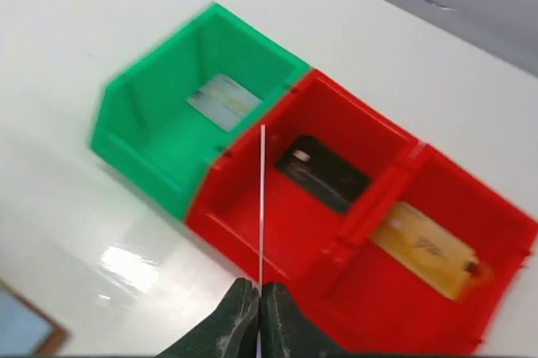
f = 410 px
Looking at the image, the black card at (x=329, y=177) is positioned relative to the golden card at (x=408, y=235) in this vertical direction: up.
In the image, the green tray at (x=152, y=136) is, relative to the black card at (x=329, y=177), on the left.
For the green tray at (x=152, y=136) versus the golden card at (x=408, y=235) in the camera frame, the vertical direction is up.
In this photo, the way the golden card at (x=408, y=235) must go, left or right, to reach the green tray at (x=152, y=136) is left.
